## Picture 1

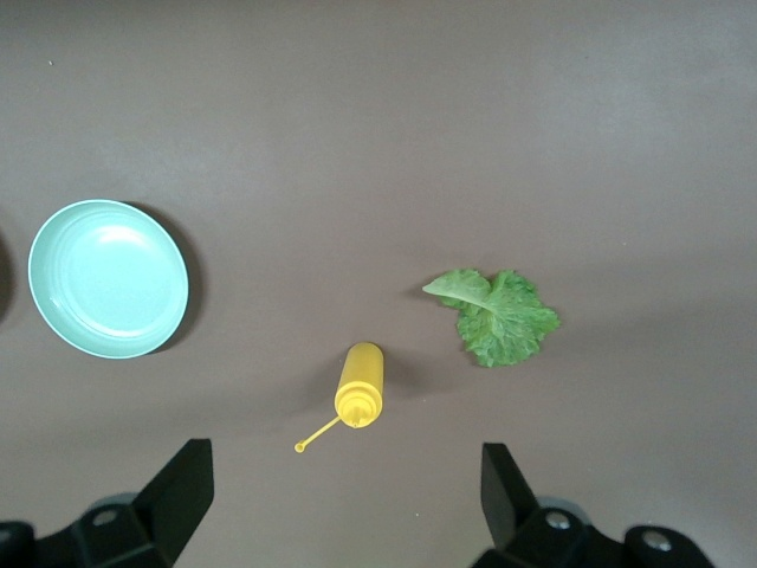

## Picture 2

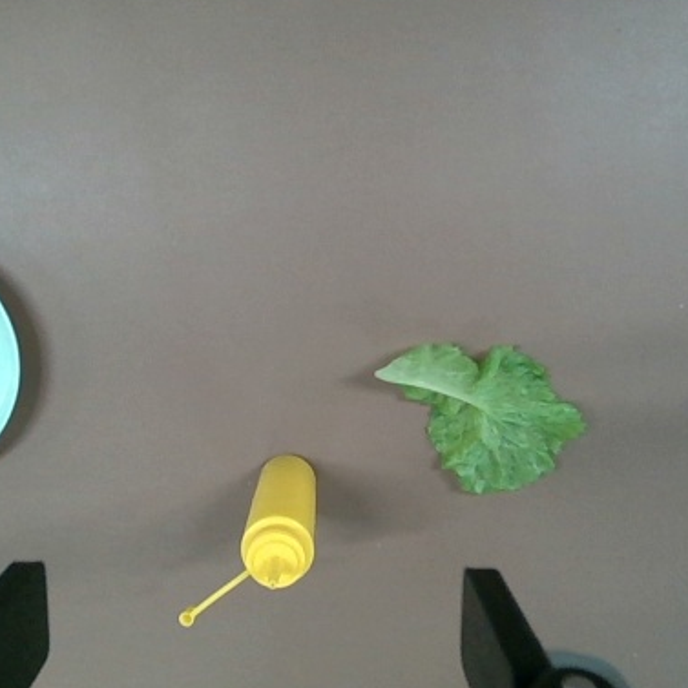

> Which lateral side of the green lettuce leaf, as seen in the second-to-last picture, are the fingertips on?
left
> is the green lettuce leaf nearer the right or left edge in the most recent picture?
right
